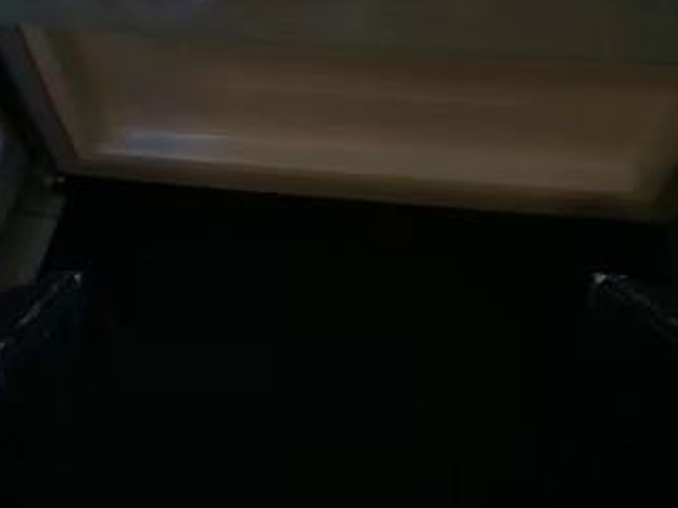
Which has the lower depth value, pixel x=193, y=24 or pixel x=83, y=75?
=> pixel x=193, y=24
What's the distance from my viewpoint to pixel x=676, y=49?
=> roughly 421 mm
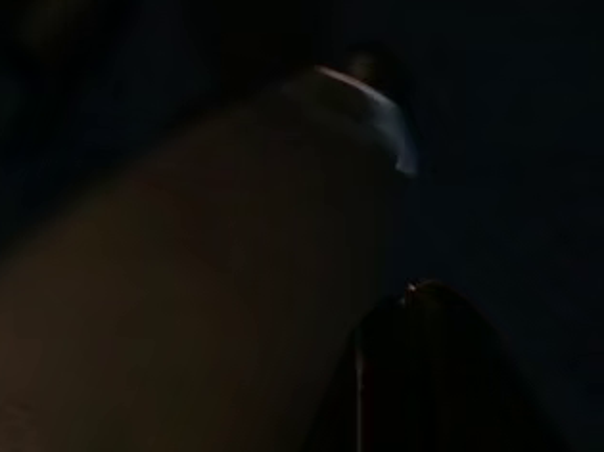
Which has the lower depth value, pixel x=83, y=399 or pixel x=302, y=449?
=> pixel x=302, y=449
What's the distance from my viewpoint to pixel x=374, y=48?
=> roughly 592 mm
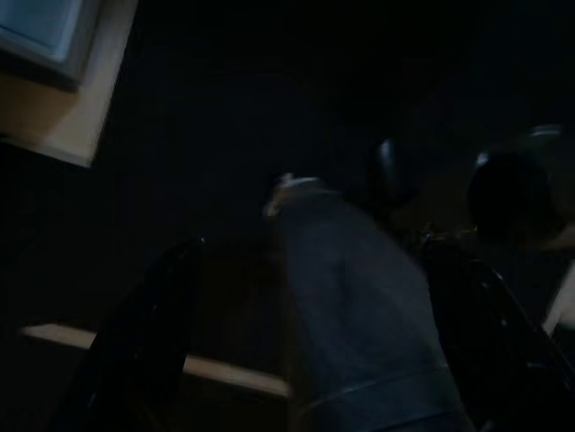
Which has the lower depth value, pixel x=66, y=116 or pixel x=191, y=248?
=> pixel x=191, y=248
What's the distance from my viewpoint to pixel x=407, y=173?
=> roughly 610 mm
